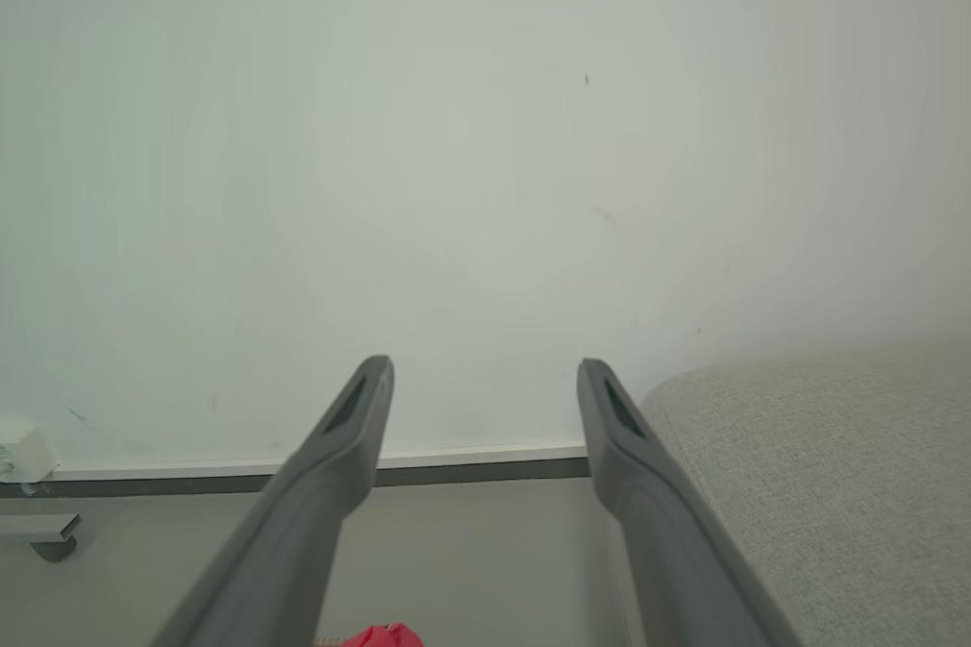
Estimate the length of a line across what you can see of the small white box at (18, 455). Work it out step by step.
Real size ≈ 10.4 cm
Edge pixels: (6, 428), (31, 481)
Size in pixels = sqrt((31 - 6)^2 + (481 - 428)^2) = 59 px
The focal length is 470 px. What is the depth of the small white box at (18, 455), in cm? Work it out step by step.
Depth = focal length * real size / size in pixels = 470 * 10.4 / 59 = 82.8 cm
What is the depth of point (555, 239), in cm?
62.3
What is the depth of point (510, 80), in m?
0.54
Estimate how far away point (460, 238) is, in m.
0.63
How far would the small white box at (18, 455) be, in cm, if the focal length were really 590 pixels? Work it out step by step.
Depth = focal length * real size / size in pixels = 590 * 10.4 / 59 = 104.0 cm
